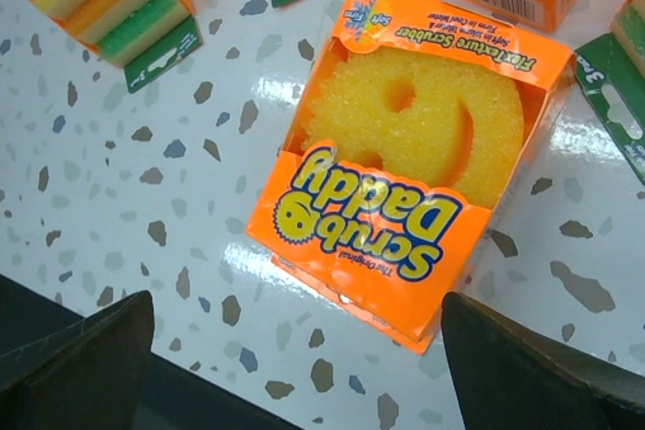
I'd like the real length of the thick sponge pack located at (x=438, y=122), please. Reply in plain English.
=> I'd say 0.094 meters.
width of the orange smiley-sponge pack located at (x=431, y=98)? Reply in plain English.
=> That'd be about 0.104 meters.
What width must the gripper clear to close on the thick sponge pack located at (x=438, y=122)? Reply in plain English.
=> My estimate is 0.052 meters.
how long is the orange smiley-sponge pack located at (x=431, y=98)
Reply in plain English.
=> I'd put the orange smiley-sponge pack located at (x=431, y=98) at 0.154 meters.
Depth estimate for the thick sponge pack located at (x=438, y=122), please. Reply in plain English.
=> Somewhere near 0.213 meters.
